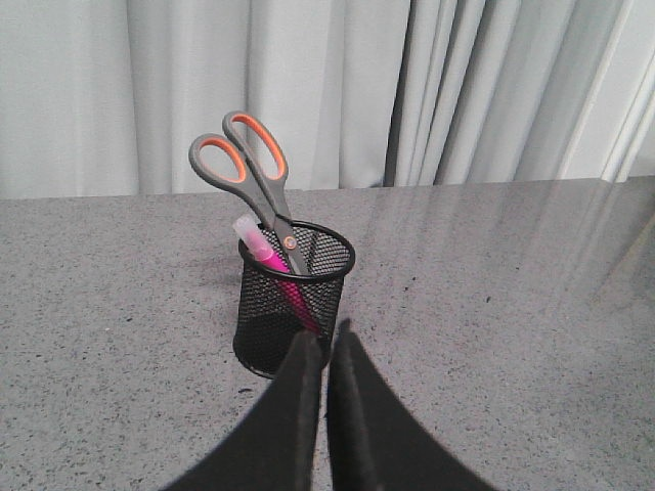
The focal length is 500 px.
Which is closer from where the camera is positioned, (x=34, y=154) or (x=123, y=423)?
(x=123, y=423)

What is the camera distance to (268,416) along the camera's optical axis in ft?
0.255

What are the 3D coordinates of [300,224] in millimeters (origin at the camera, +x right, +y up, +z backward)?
(-22, 1, -403)

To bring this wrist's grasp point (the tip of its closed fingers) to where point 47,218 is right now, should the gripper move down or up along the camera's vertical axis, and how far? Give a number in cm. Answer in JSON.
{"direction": "up", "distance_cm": 4.0}

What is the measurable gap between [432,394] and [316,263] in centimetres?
13.7

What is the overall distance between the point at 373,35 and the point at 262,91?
0.181m

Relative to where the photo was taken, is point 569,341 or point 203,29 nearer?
point 569,341

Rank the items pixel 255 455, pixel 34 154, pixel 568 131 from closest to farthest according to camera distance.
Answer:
1. pixel 255 455
2. pixel 34 154
3. pixel 568 131

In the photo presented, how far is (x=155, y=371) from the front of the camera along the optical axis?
373 millimetres

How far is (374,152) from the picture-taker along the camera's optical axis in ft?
2.629

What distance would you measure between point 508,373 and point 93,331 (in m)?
0.342

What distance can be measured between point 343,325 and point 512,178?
0.605 metres

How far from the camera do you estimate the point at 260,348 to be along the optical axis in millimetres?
380

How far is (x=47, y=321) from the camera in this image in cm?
40.2

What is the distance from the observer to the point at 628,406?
16.60 inches

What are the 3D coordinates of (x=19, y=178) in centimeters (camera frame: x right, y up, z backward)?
(-34.6, 5.2, -57.2)

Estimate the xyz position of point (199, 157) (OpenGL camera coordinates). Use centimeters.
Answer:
(-9.8, 5.2, -38.3)

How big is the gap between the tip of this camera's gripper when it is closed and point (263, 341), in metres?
0.271

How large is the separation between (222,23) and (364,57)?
219 mm

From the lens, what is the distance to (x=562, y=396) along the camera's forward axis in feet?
1.378

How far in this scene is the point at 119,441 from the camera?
31.9cm

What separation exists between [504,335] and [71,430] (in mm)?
367

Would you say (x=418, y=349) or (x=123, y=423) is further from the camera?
(x=418, y=349)

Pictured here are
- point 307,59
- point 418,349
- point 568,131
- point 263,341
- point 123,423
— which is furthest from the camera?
point 568,131

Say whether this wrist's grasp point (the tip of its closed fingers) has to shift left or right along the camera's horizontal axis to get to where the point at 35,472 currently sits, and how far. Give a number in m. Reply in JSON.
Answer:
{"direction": "left", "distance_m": 0.168}

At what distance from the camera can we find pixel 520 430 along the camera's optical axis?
0.380 metres

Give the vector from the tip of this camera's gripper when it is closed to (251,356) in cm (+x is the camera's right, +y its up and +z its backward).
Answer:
(-5.8, -6.7, -26.8)
